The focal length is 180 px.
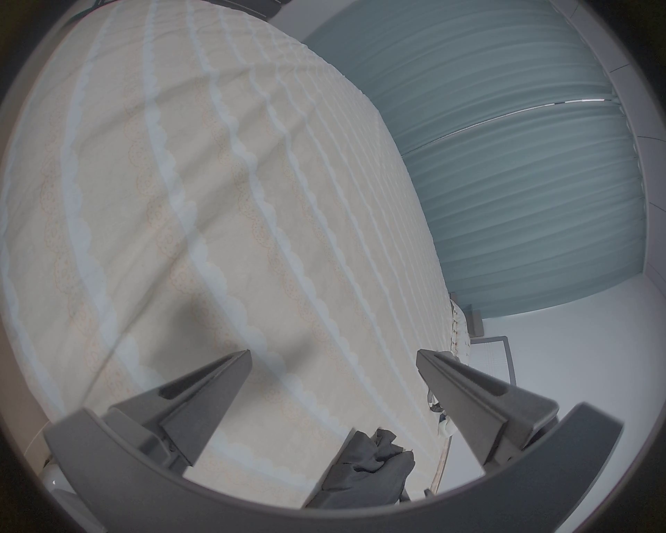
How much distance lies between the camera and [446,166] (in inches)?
44.23

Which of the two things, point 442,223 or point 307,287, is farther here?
point 442,223

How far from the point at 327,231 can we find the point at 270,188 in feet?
0.298

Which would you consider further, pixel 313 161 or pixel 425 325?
pixel 425 325

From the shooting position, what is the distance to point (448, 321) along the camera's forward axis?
1.006m

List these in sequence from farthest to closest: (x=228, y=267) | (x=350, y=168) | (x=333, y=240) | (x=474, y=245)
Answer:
(x=474, y=245), (x=350, y=168), (x=333, y=240), (x=228, y=267)

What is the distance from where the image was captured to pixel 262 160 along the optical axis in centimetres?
16.8

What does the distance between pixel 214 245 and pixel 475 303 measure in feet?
6.608

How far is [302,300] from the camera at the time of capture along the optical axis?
0.180 m

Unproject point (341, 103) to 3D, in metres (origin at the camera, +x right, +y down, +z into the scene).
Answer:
(0.028, -0.480, 0.415)

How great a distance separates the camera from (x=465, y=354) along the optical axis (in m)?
0.884

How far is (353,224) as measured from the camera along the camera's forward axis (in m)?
0.288

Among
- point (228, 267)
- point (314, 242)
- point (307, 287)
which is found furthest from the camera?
point (314, 242)

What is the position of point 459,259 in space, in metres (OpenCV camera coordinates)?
(1.111, -0.064, 1.377)

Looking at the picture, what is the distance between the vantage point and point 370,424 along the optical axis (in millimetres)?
220

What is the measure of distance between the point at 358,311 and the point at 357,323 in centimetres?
1.7

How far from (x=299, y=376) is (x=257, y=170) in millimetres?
209

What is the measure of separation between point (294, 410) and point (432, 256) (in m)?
1.011

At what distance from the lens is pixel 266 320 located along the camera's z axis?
14.5cm

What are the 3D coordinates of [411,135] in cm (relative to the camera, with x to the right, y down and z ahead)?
(61.7, -102.2, 113.6)

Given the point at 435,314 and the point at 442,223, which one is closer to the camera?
the point at 435,314

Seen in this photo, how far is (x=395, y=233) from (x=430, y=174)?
1.154 meters

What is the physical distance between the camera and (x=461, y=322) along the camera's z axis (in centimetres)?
110.8
